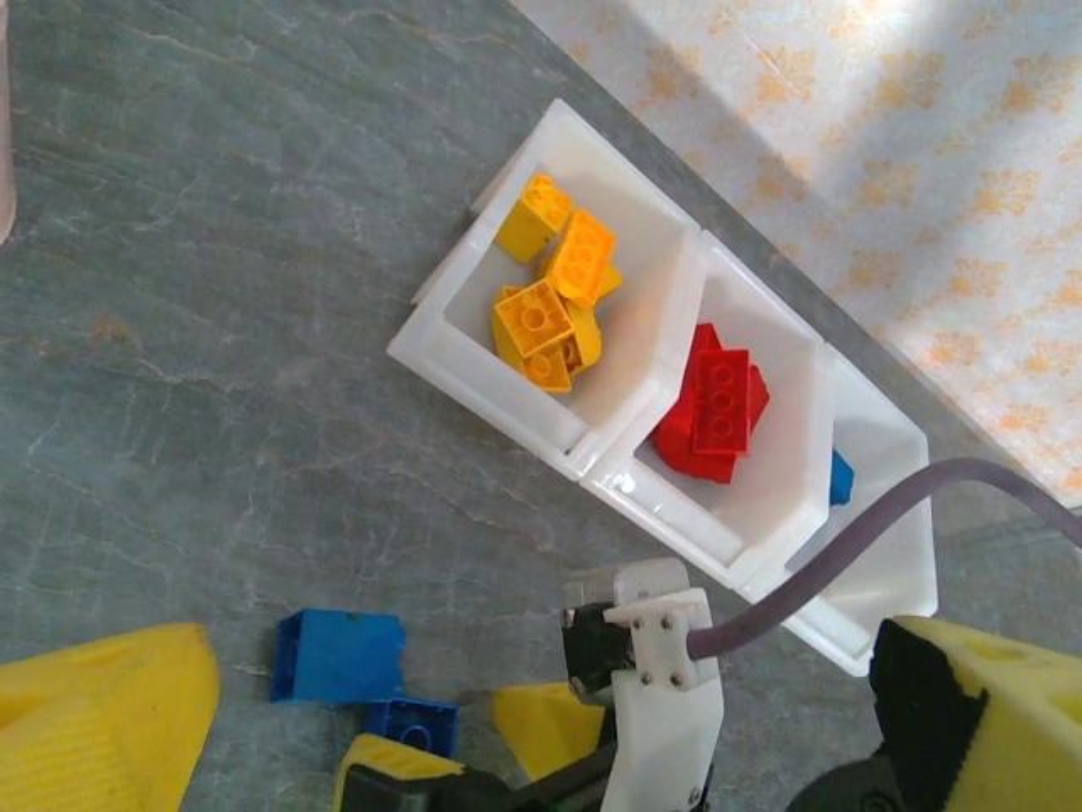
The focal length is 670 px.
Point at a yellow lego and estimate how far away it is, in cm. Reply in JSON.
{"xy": [538, 215], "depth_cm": 39.3}
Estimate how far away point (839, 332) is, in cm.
65.5
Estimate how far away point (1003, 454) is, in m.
0.790
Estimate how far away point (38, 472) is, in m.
0.241
